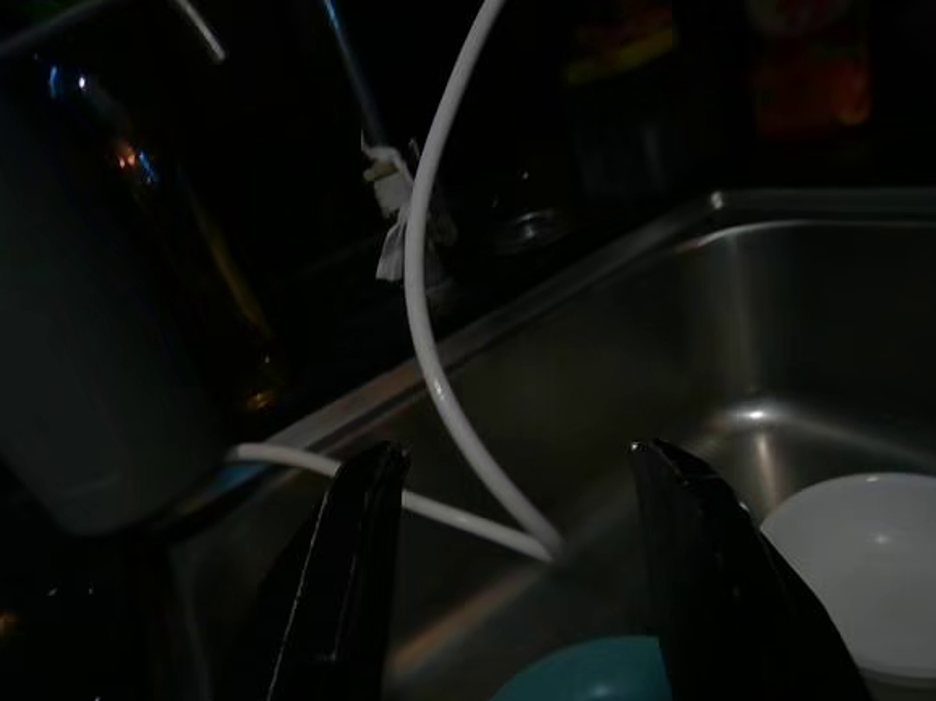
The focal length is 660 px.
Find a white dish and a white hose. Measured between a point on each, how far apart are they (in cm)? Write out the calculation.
White dish: pixel (888, 546), depth ≈ 42.8 cm
White hose: pixel (276, 454), depth ≈ 40.4 cm
Difference across the image ≈ 39.9 cm
Depth difference = 42.8 − 40.4 = 2.4 cm
Total distance = √(difference across the image² + depth difference²) = √(39.9² + 2.4²) = 40.0 cm
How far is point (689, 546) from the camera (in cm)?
8.4
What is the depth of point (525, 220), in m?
0.556
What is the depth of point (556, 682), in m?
0.424
